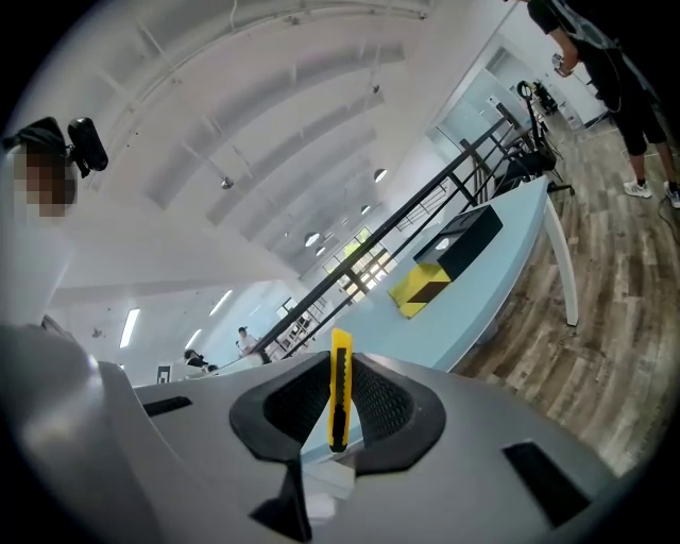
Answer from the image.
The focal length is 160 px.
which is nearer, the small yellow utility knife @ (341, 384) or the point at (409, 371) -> The point at (409, 371).
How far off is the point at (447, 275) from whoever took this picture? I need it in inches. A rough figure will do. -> 16 inches.
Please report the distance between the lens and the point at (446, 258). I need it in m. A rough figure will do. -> 0.39 metres.
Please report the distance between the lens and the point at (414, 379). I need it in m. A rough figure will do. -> 0.06 metres.
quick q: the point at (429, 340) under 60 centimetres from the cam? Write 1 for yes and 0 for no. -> 1
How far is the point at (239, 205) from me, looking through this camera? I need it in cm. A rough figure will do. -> 306 centimetres.
